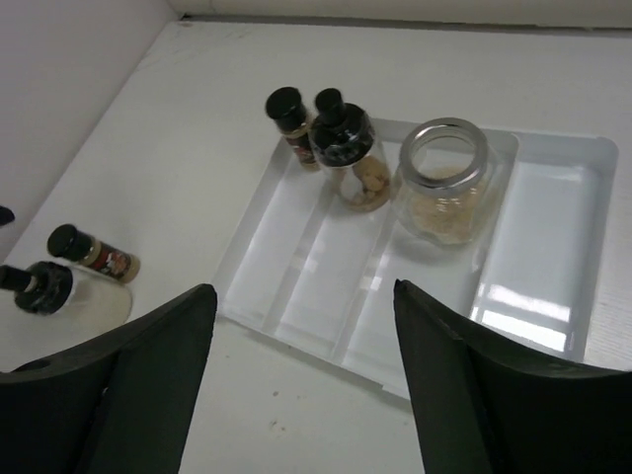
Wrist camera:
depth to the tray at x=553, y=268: 13.6 inches
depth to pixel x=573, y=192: 14.5 inches
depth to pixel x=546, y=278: 13.6 inches
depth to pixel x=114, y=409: 3.0 inches
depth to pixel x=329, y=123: 13.2 inches
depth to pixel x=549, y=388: 1.9 inches
